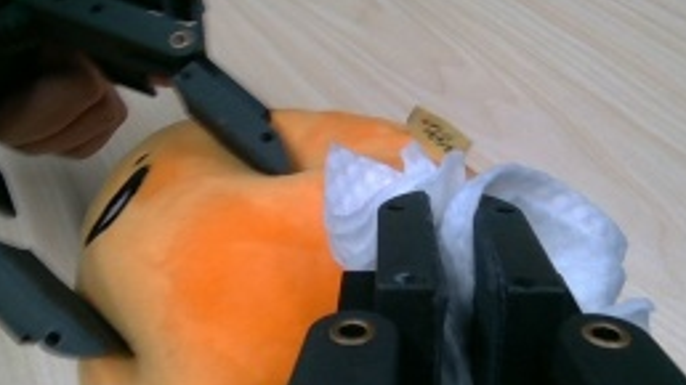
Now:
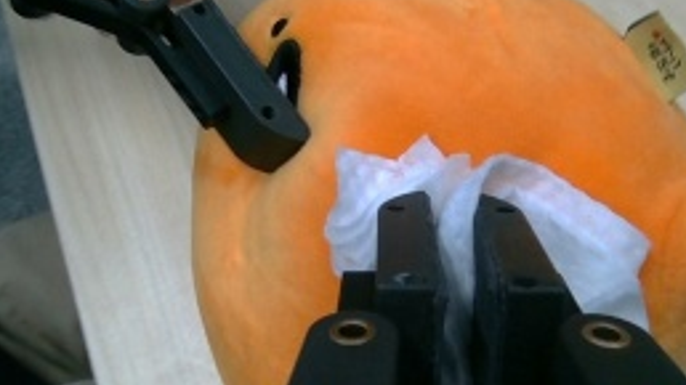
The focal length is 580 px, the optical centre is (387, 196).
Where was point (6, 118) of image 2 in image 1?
out of view
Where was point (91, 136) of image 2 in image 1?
hidden
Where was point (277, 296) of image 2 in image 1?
out of view
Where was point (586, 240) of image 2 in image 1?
moved
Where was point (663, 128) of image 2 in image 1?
hidden
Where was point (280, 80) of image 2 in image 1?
moved
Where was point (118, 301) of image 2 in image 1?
out of view
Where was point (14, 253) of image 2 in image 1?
out of view
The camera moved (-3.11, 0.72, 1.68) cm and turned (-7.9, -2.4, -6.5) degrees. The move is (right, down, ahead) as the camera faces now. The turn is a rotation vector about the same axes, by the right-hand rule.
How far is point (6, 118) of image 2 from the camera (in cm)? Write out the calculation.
Match in image 1: out of view, so can't triangulate
Depth ≈ 116.4 cm
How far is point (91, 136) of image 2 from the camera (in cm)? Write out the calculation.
Match in image 1: hidden, so can't triangulate
Depth ≈ 23.8 cm
